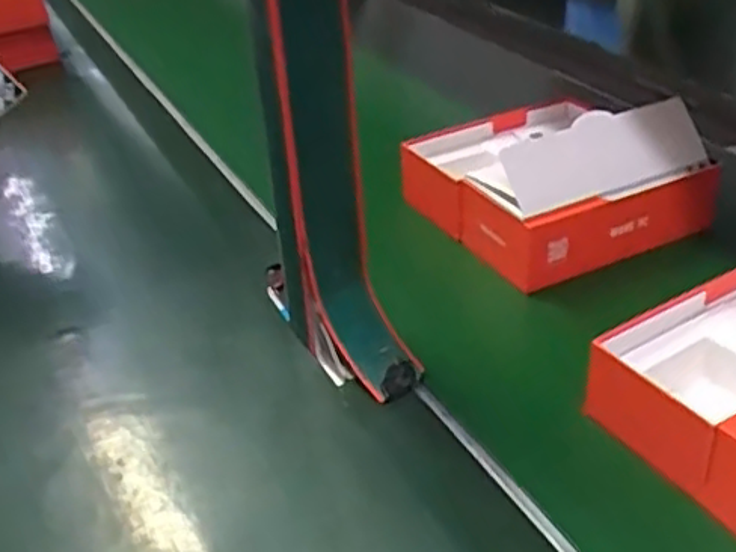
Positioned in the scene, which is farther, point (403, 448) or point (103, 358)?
point (103, 358)

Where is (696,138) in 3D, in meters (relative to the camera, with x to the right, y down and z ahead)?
(0.258, -0.108, 0.663)

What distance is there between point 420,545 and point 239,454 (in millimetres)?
126

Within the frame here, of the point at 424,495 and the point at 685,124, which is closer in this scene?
the point at 424,495

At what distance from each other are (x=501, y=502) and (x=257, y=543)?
0.128m

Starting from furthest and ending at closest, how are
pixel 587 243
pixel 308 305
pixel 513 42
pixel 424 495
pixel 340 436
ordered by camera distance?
pixel 513 42 → pixel 587 243 → pixel 308 305 → pixel 340 436 → pixel 424 495

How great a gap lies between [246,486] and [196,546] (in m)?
0.046

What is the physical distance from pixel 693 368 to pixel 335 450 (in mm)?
217

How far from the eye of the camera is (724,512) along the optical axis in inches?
16.55

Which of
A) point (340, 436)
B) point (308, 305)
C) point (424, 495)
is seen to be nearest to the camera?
point (424, 495)

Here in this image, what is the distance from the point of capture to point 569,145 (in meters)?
0.608

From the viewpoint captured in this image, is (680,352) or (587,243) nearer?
(680,352)

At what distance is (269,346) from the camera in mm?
584

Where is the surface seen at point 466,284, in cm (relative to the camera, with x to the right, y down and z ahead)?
(7.7, 0.6, 66.1)

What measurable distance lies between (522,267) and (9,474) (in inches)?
14.21

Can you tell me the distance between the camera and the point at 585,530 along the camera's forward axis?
61.9cm

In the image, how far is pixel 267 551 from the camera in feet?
1.434

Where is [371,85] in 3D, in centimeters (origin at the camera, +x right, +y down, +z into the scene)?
(0.5, -25.3, 113.0)

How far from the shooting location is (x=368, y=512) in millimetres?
450

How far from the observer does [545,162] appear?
1.966 feet

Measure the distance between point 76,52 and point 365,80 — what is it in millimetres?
381

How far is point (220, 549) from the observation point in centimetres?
44.1

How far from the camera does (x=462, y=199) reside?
659 mm
